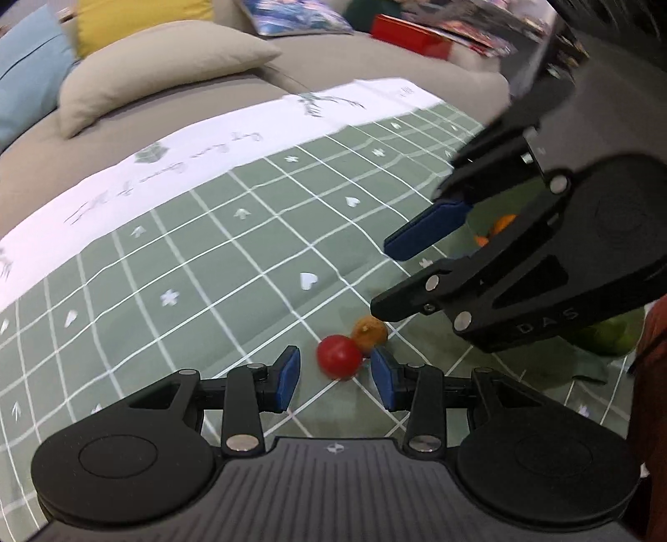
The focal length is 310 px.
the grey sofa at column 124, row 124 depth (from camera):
377 millimeters
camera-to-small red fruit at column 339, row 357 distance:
187 millimeters
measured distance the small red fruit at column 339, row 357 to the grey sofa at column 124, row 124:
497 millimeters
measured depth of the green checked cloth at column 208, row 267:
238 millimeters
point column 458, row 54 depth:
857 millimeters
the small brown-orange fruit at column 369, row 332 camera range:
199 millimeters
